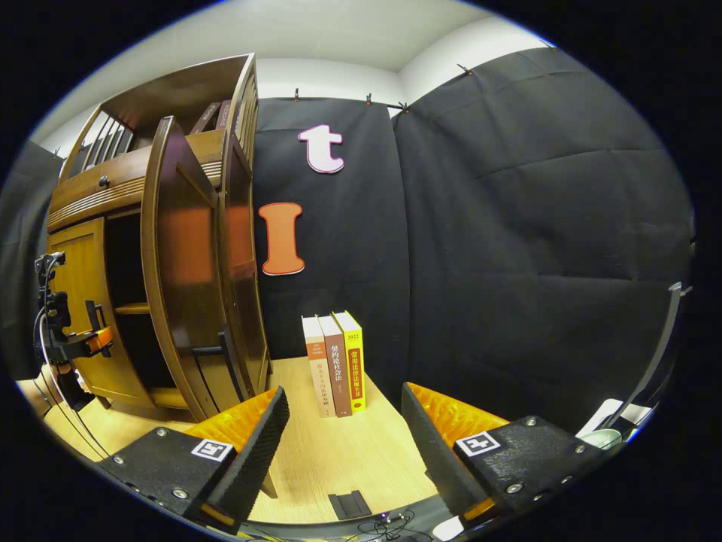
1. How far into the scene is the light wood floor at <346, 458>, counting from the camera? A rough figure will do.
15 inches
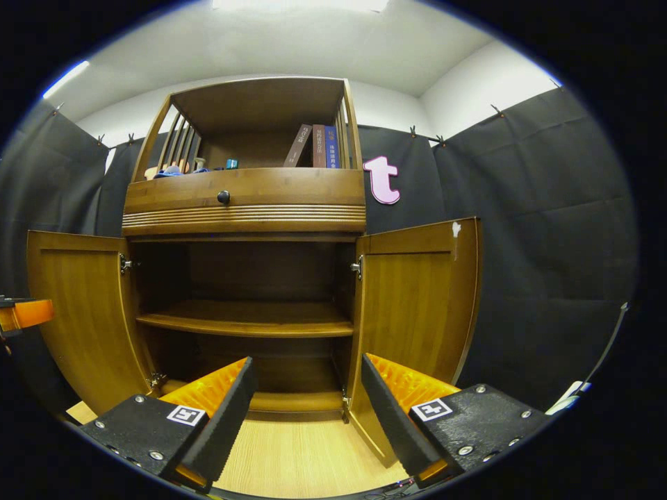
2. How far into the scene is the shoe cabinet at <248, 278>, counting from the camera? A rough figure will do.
33 inches
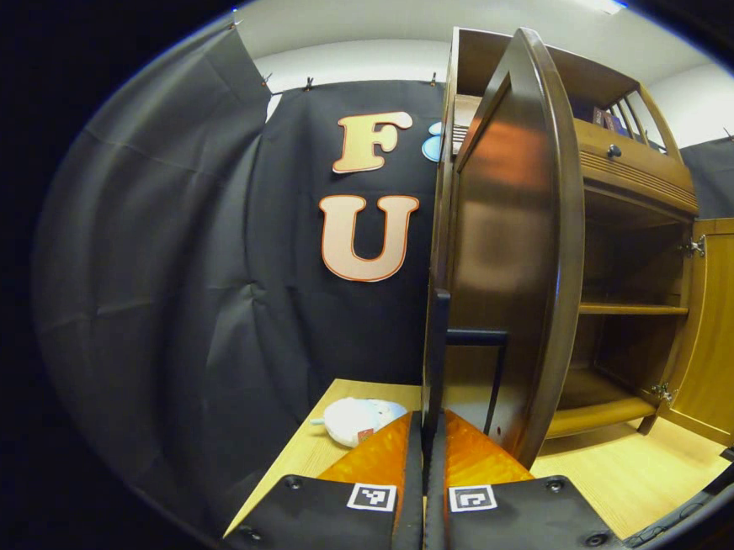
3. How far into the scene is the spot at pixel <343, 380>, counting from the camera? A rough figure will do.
34 inches
